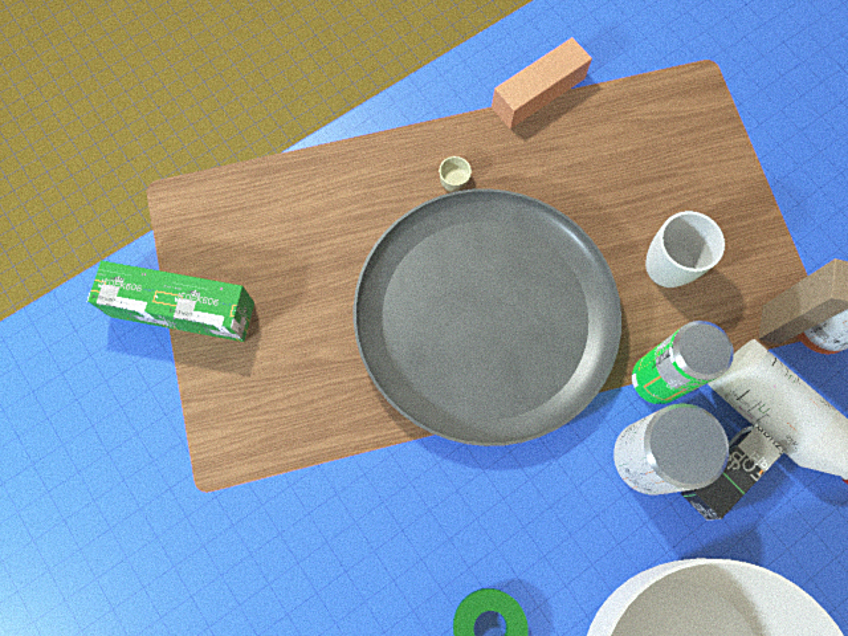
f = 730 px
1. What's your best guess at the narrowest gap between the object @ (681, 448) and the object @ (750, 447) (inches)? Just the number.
0.3
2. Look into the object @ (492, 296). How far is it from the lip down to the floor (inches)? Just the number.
0.8
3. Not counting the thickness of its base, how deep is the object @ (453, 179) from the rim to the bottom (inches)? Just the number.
0.6
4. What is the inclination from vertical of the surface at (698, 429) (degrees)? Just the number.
90
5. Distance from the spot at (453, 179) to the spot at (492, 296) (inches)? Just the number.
5.6
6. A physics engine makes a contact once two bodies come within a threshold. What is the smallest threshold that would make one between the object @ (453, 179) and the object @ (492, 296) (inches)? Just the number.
0.5
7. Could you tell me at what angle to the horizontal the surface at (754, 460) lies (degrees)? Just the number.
0
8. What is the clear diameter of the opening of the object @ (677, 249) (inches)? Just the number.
2.3
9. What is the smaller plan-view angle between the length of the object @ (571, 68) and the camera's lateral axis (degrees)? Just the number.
37
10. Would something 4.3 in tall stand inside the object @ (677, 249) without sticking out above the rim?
No.
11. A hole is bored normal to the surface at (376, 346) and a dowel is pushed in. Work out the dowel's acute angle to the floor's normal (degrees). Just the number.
23
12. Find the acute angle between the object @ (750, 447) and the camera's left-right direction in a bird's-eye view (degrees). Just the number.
43
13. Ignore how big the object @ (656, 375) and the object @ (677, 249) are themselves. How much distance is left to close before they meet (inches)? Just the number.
2.7
